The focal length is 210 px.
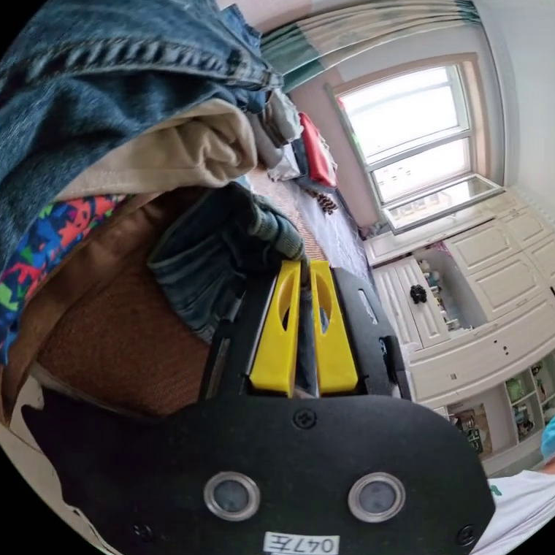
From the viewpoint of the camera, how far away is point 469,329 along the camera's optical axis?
2.067 meters

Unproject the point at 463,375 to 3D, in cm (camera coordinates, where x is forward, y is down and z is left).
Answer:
(173.7, 132.7, -227.0)

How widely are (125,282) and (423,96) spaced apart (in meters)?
4.612

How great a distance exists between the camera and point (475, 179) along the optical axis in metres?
2.810

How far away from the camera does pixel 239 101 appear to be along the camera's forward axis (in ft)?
0.947

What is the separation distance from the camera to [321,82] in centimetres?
217.3

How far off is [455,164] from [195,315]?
540.5cm

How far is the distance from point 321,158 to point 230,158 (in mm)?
1327

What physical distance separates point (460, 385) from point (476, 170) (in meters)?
4.485

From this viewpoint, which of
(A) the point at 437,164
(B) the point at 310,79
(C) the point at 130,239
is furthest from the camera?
(A) the point at 437,164

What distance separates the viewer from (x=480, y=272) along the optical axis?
2.188 metres

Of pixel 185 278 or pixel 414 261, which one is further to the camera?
pixel 414 261

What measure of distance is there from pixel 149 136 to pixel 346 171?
384.7cm

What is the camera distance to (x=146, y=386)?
0.256 meters

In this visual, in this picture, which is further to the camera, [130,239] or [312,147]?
[312,147]

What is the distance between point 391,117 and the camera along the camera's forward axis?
2.623 meters

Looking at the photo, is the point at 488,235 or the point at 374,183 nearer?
the point at 488,235

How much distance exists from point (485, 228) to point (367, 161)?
8.741 feet

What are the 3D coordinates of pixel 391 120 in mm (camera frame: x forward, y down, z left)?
(2673, -2886, -2005)

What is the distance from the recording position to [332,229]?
204.8cm

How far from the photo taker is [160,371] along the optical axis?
0.929 feet

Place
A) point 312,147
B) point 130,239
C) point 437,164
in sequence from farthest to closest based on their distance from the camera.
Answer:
1. point 437,164
2. point 312,147
3. point 130,239

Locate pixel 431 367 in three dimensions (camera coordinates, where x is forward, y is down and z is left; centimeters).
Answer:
(205.4, 123.9, -195.7)
